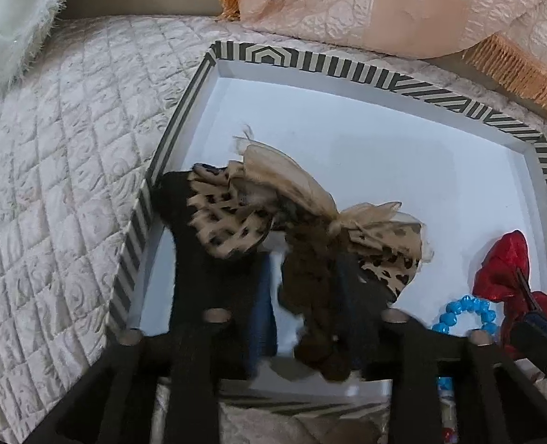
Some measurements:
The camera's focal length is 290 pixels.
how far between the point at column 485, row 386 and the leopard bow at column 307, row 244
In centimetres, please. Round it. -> A straight line from the point at column 485, row 386 to the leopard bow at column 307, row 244 would be 10 cm long.
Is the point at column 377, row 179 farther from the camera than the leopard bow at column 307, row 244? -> Yes.
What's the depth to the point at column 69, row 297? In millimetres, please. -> The point at column 69, row 297 sits 152 mm from the camera.
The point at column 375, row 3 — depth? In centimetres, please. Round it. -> In camera coordinates, the point at column 375, row 3 has a depth of 21 cm.
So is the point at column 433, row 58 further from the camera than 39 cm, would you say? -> No.
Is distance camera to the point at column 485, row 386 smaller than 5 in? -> Yes.
